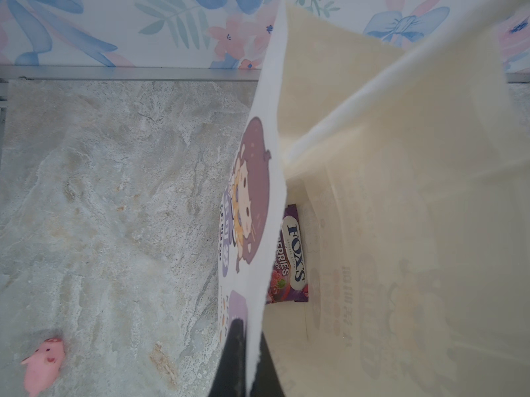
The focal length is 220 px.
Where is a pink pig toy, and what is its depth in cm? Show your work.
Position in the image: (43, 363)
Edges: (33, 354), (55, 379)
Span in the image = √((55 − 33)² + (379 − 354)²) = 33 px
Real span ≈ 3.6 cm
Distance from the camera = focal length × real span / span in the image = 220 × 3.6 / 33 = 24.0 cm
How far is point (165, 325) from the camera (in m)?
0.29
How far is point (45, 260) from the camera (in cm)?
28.9
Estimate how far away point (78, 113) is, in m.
0.34
